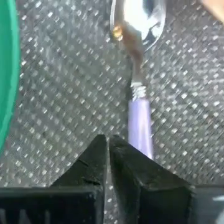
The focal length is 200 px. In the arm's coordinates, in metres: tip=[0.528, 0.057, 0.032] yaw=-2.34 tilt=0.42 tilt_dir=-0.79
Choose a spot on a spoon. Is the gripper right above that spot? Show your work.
Spoon: pixel (138, 93)
Going straight down, the gripper lands at: (108, 141)
Error right in the image ≈ 0.021 m
Error up in the image ≈ 0.031 m
Image right, in the arm's axes = (cos(yaw), sin(yaw)) = (cos(-2.34), sin(-2.34)) = (-0.696, -0.718)
Image up, in the arm's axes = (-sin(yaw), cos(yaw)) = (0.718, -0.696)
Move = error right × image right + error up × image up = 0.021 × (-0.696, -0.718) + 0.031 × (0.718, -0.696) = (0.008, -0.037) m
Target = tip + move = (0.528, 0.057) + (0.008, -0.037) = (0.536, 0.020) m
Distance to move = √(0.008² + (-0.037)²) = 0.038 m
Lined up (within 0.02 m)? 0.038 ≥ 0.02, so no
